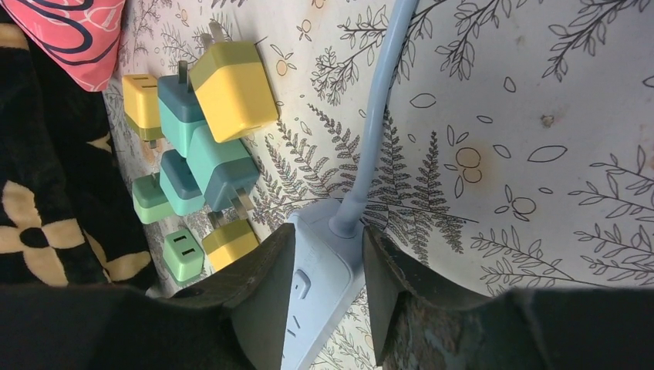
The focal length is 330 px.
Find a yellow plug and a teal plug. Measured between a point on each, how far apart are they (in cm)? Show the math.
Yellow plug: pixel (139, 95), depth ≈ 26.5 cm
Teal plug: pixel (178, 184), depth ≈ 25.6 cm
Difference across the image ≈ 8.0 cm
Depth difference = 26.5 - 25.6 = 0.9 cm
Distance = √(difference across the image² + depth difference²) = √(8.0² + 0.9²) = 8.1 cm
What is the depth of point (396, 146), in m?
0.14
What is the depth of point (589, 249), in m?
0.10
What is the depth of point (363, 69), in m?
0.14
